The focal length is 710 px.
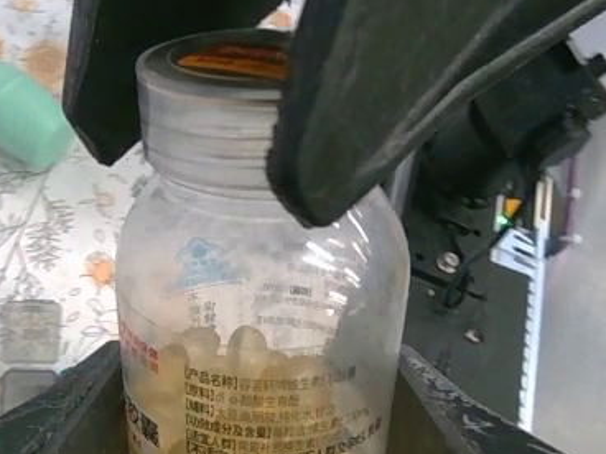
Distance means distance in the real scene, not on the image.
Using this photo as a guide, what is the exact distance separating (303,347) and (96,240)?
1.117ft

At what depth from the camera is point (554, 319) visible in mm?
520

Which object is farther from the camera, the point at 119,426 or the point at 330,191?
the point at 119,426

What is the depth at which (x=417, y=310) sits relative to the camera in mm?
479

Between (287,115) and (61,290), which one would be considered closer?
(287,115)

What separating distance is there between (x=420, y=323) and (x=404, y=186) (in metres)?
0.104

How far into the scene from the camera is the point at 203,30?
0.412 ft

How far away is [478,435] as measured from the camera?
0.094 m

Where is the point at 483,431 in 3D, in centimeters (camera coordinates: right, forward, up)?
(2.5, 9.6, -2.8)

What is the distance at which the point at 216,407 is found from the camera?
106 mm

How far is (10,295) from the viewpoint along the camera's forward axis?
0.388 metres

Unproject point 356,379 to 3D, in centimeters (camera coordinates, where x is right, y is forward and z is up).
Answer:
(0.8, 11.1, -2.4)

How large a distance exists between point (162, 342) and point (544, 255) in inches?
19.06

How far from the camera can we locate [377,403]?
118 millimetres

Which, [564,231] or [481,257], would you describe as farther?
[564,231]

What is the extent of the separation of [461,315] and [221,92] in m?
0.420

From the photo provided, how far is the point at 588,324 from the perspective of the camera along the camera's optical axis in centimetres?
52.9

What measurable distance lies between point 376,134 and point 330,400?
1.72 inches

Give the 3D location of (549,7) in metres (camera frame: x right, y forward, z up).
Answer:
(0.035, 0.104, 0.031)

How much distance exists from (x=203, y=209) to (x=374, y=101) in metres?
0.030

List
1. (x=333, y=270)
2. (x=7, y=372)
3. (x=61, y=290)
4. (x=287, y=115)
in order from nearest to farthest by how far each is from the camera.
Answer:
1. (x=287, y=115)
2. (x=333, y=270)
3. (x=7, y=372)
4. (x=61, y=290)

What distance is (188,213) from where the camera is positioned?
0.337 ft

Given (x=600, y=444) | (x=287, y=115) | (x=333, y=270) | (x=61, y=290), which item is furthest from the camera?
(x=600, y=444)
